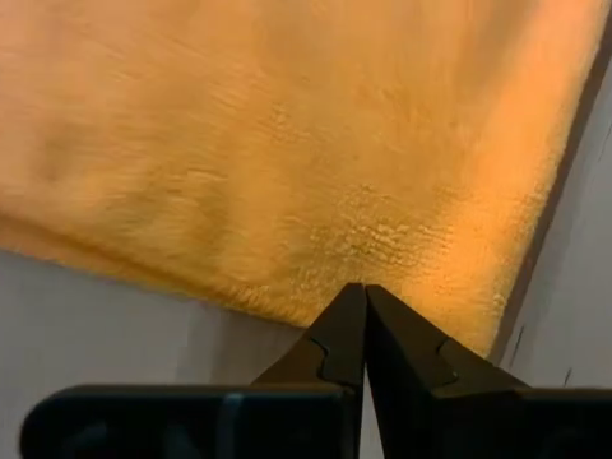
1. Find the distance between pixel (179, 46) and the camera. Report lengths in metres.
0.107
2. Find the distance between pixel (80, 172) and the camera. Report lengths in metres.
0.105
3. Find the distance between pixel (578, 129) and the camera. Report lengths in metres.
0.118
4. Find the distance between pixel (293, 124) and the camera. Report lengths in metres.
0.110
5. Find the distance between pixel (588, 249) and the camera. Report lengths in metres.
0.120
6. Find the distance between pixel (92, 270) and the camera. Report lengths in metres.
0.106
